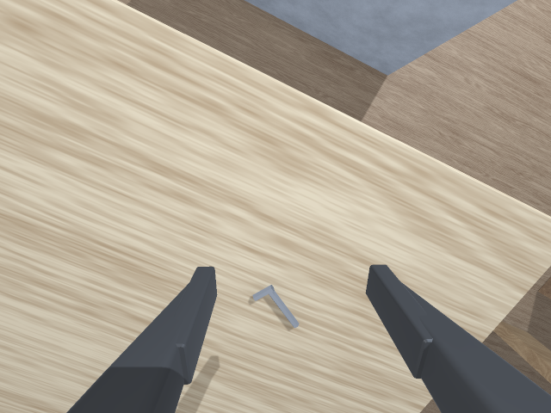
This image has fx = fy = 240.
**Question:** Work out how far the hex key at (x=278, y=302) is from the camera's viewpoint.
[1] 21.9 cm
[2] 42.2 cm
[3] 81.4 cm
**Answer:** [1]

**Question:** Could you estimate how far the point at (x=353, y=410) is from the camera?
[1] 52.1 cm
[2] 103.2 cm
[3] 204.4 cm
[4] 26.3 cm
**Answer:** [4]

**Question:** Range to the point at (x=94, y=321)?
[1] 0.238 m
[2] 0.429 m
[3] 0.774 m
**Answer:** [1]

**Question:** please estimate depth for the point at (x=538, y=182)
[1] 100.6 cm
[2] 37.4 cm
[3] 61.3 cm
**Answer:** [1]

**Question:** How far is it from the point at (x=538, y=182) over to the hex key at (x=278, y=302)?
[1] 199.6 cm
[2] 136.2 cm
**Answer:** [2]

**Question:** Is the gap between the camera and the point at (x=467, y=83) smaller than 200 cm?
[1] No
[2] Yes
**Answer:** [2]

